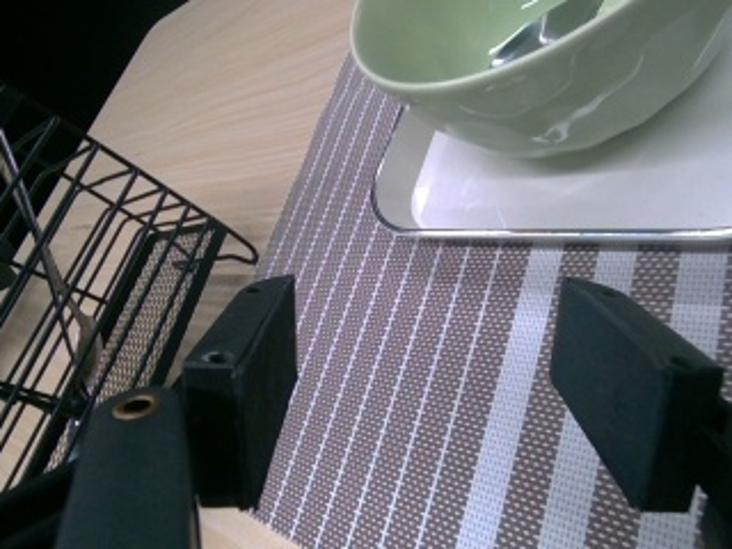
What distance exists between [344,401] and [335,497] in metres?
0.034

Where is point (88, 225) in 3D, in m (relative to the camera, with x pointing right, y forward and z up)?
(-0.268, 0.483, 0.047)

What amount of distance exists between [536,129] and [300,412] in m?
0.138

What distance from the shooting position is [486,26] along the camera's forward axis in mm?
198

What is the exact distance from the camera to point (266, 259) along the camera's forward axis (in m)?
0.267

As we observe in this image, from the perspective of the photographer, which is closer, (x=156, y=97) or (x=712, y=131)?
(x=712, y=131)

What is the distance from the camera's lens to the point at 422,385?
0.569 feet

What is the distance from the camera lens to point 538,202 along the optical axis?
17.3 cm

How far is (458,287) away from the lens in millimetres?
182

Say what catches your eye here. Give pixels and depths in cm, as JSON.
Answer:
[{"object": "bowl", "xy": [531, 78], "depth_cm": 11.7}]

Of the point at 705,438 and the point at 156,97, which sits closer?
the point at 705,438

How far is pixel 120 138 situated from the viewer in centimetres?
55.3

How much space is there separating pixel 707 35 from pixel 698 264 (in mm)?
60

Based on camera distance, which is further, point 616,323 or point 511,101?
point 511,101

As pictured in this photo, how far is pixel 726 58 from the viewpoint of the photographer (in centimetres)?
15.3

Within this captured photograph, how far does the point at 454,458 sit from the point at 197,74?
1.498 feet

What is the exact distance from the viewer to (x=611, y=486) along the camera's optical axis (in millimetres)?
125

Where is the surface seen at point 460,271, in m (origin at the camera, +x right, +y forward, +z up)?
(0.035, 0.184, 0.001)
